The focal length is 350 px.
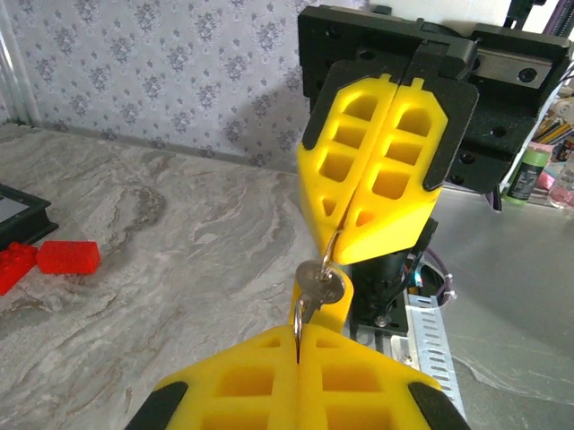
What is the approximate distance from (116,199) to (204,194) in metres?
0.138

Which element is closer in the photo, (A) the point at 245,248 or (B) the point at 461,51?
(B) the point at 461,51

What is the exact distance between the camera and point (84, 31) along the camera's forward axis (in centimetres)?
67.5

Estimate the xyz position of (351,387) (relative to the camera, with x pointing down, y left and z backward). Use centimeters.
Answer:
(3.5, -1.2, -7.2)

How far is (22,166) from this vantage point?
0.604 meters

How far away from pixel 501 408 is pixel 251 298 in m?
0.294

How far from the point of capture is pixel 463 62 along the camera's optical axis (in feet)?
0.386

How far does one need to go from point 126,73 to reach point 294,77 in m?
0.347

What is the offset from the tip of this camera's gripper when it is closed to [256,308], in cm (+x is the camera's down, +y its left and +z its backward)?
(7.7, 4.3, -33.2)

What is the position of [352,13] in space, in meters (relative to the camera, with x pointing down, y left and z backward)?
(-0.080, -0.024, -0.138)

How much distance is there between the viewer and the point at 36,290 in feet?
1.328

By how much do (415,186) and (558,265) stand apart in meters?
0.603

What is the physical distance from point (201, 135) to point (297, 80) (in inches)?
9.60

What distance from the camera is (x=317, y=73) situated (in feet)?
0.526

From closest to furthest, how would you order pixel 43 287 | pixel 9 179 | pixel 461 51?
pixel 461 51 < pixel 43 287 < pixel 9 179

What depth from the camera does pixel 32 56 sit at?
2.356ft

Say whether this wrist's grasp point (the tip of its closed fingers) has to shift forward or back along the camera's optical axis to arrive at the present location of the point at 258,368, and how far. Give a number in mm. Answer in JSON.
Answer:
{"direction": "back", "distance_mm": 22}

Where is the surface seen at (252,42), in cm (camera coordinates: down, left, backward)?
(-32.0, 7.2, -64.6)

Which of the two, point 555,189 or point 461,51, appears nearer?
point 461,51

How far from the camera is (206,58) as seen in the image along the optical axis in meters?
0.673

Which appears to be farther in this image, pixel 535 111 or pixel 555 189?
pixel 555 189

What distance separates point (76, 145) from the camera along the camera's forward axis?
68.3 centimetres

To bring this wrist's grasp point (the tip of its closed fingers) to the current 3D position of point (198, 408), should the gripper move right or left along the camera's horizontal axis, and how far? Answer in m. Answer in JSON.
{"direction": "left", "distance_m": 0.017}

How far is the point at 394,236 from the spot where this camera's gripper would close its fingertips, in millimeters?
50

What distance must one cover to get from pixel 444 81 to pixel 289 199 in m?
0.508

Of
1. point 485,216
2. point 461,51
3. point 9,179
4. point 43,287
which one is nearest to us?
point 461,51

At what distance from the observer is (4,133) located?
69.0 centimetres
